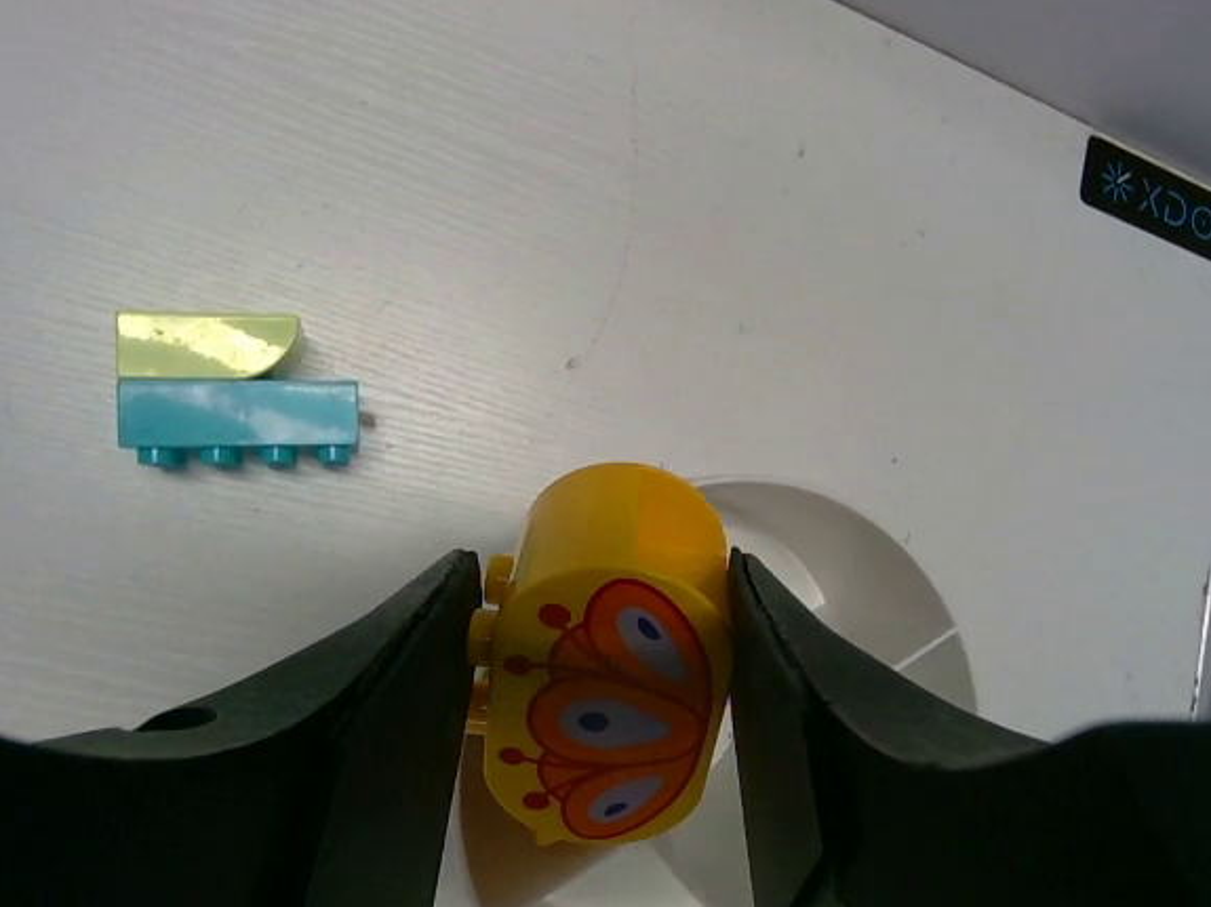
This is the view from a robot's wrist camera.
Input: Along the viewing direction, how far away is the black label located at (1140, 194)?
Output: ~15.2 inches
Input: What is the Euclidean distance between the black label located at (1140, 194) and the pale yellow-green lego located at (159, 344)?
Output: ~16.4 inches
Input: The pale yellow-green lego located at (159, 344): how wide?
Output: ~0.7 inches
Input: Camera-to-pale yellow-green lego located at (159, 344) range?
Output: ~9.0 inches
